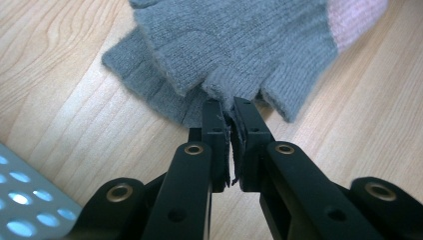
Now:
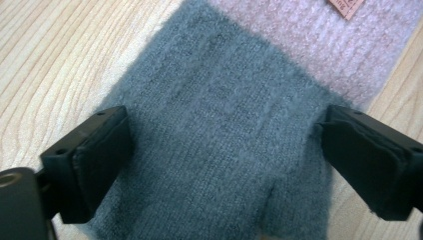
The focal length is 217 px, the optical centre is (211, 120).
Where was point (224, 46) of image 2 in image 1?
out of view
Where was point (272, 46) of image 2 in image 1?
out of view
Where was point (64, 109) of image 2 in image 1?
[105, 12]
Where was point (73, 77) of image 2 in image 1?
out of view
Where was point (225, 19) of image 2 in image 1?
out of view
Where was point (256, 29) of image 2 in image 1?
out of view
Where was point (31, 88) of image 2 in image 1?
out of view
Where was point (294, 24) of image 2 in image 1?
out of view
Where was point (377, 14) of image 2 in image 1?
out of view
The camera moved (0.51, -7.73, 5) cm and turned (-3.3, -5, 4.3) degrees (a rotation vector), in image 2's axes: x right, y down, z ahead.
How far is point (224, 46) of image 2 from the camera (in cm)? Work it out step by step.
In image 1: out of view, so can't triangulate
Estimated depth ≈ 10.1 cm
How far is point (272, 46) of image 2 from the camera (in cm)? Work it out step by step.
In image 1: out of view, so can't triangulate
Estimated depth ≈ 10.3 cm
